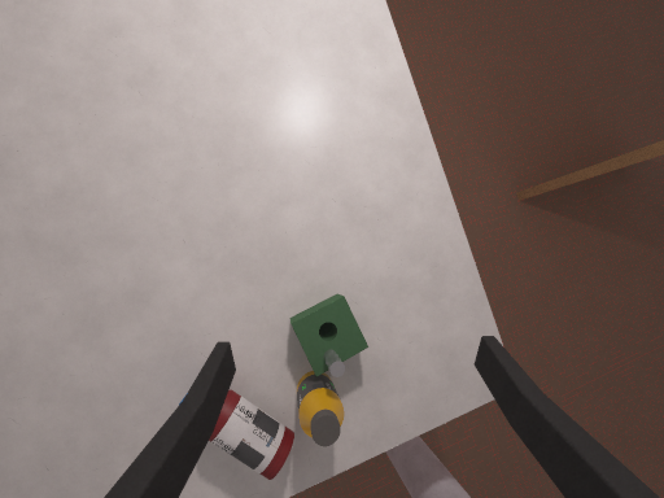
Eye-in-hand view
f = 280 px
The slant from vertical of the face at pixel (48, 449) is 90 degrees.
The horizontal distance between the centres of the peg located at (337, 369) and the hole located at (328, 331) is 3 cm.
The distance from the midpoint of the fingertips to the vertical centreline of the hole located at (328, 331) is 4 cm.
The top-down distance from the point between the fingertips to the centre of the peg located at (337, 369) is 7 cm.
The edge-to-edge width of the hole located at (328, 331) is 2 cm.
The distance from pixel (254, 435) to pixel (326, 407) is 10 cm.
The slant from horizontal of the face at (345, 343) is 0 degrees.
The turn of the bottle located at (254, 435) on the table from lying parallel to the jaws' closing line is 37 degrees.
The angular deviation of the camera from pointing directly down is 11 degrees.
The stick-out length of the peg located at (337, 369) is 5 cm.
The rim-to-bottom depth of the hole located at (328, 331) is 4 cm.
